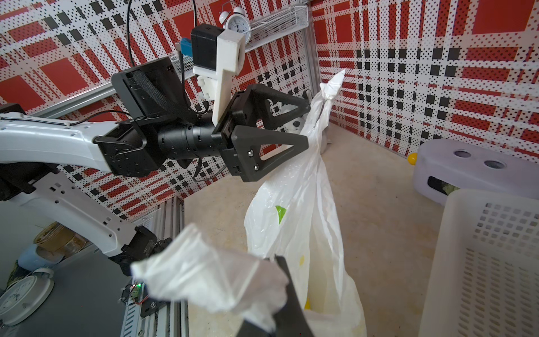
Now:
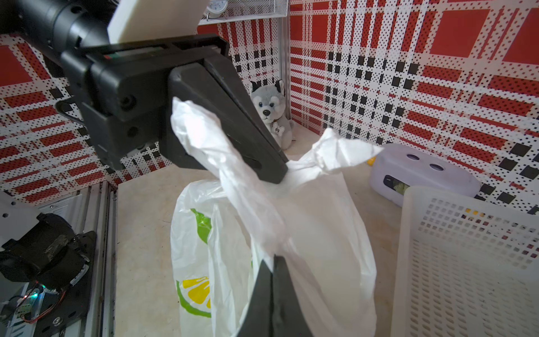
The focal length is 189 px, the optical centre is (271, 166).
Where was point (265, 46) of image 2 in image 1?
[292, 57]
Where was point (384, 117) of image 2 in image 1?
[427, 109]
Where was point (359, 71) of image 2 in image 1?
[391, 64]
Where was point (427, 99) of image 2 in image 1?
[477, 85]
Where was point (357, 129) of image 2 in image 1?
[398, 124]
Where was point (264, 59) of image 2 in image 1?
[292, 69]
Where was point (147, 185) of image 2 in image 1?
[204, 198]
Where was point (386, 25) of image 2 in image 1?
[414, 12]
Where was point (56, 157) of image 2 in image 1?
[142, 182]
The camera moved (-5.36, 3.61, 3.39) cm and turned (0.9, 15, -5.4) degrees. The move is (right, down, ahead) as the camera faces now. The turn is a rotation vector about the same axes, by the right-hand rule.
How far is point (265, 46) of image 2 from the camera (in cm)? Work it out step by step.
Same point in image 1: (292, 57)
Lens distortion: small, but non-square pixels can throw off triangulation
Estimated depth ≈ 73.0 cm
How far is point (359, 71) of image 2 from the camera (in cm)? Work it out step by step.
Same point in image 1: (391, 64)
Lens distortion: small, but non-square pixels can throw off triangulation
Estimated depth ≈ 56.3 cm
